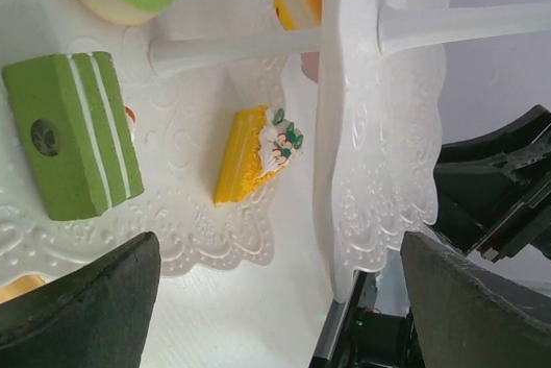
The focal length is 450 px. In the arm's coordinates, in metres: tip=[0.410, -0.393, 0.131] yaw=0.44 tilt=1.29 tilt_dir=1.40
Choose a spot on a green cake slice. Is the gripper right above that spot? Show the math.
Green cake slice: at (64, 91)
Where the gripper would land: (57, 230)
Offset right in the picture ≈ -0.019 m
Offset up in the picture ≈ 0.056 m
Picture right, in the arm's axes = (cos(yaw), sin(yaw)) = (cos(0.44), sin(0.44)) = (0.905, 0.426)
Picture up, in the arm's axes = (-sin(yaw), cos(yaw)) = (-0.426, 0.905)
Move = offset right × picture right + offset up × picture up = -0.019 × (0.905, 0.426) + 0.056 × (-0.426, 0.905) = (-0.041, 0.043) m
Target = tip + move = (0.410, -0.393) + (-0.041, 0.043) = (0.369, -0.350) m
Length of the move = √((-0.041)² + 0.043²) = 0.059 m
Lined up (within 0.02 m)? 0.059 ≥ 0.02, so no
